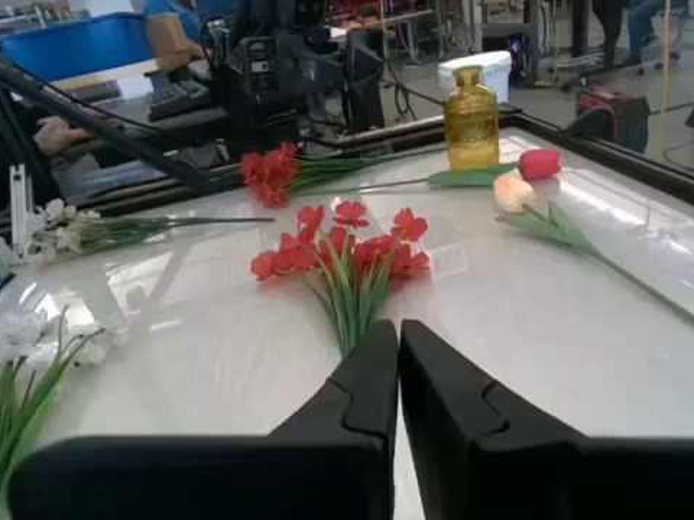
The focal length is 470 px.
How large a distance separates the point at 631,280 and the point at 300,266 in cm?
27.2

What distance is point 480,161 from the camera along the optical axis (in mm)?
569

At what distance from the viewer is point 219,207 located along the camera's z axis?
0.64 metres

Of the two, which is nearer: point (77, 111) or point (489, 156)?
point (489, 156)

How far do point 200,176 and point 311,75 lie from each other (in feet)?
0.87

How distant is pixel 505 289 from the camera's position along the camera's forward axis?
0.37 m

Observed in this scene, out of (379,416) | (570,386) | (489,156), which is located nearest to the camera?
(379,416)

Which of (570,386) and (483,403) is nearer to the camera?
(483,403)

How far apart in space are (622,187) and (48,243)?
682 millimetres

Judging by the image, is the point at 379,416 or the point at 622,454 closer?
the point at 622,454

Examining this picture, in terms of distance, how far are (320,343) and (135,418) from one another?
0.449 ft

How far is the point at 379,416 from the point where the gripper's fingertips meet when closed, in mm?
47

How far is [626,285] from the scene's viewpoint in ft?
1.13

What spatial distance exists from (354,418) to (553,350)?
278 mm

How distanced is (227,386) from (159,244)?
0.972 ft

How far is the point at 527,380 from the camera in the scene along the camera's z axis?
0.933 ft

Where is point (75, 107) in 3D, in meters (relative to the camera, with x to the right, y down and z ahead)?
(-0.381, -0.214, 0.661)

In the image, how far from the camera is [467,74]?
0.55 meters

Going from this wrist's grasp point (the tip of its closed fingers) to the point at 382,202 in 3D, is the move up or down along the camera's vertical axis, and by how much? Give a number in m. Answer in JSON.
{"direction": "up", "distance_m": 0.086}

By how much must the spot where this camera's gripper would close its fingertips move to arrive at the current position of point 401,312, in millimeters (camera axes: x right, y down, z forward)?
(30, 22, 258)

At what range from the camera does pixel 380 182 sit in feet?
1.99

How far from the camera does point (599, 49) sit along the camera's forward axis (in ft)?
12.20

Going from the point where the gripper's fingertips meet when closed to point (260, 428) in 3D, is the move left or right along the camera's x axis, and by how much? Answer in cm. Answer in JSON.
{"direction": "left", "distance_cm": 6.6}

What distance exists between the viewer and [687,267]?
0.35m

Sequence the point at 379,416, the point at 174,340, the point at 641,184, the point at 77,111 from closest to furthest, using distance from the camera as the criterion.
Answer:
1. the point at 379,416
2. the point at 174,340
3. the point at 641,184
4. the point at 77,111

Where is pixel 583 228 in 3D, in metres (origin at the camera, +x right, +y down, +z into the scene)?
(0.216, -0.028, 0.423)

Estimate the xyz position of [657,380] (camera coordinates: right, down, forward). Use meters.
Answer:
(0.180, 0.070, 0.266)
